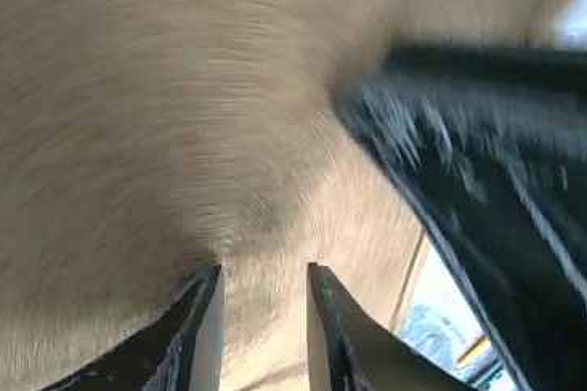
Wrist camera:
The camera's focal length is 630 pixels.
Q: How far off is the cloth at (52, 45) from the hand's fingertips?
A: 0.075 m.
